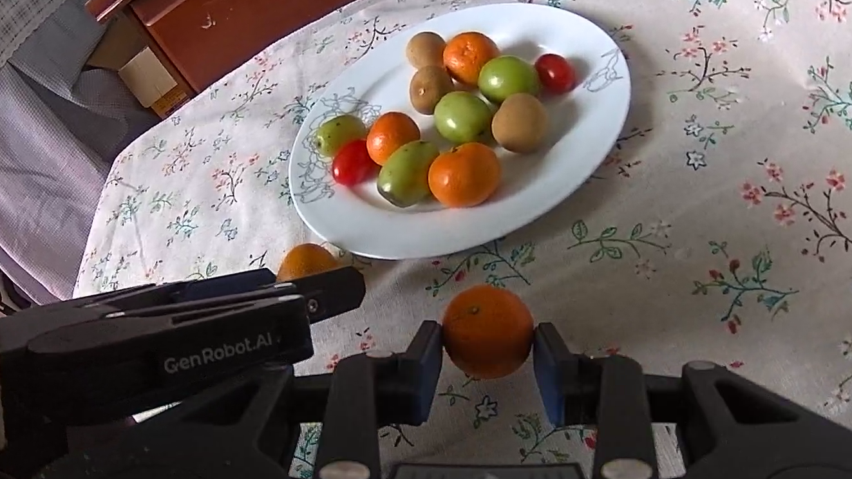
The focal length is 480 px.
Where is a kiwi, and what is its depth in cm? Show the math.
Pixel: (432, 82)
Edges: (412, 105), (444, 69)
Span in the image = sqrt((444 - 412)^2 + (105 - 69)^2) = 48 px
Real span: about 2.8 cm
Distance from the camera = focal length * real span / span in the image = 480 * 2.8 / 48 = 28.0 cm
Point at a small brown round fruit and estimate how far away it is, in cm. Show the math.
Pixel: (521, 120)
Edges: (505, 148), (537, 99)
Span in the image = sqrt((537 - 505)^2 + (148 - 99)^2) = 59 px
Real span: about 2.9 cm
Distance from the camera = focal length * real span / span in the image = 480 * 2.9 / 59 = 23.6 cm
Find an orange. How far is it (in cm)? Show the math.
Pixel: (485, 326)
Edges: (487, 284), (487, 378)
Span in the image = 378 - 284 = 94 px
Real span: about 2.9 cm
Distance from the camera = focal length * real span / span in the image = 480 * 2.9 / 94 = 14.8 cm
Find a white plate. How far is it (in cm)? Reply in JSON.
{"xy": [357, 219], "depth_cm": 23.9}
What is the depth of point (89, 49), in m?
0.47
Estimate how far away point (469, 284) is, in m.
0.21
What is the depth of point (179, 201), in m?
0.33
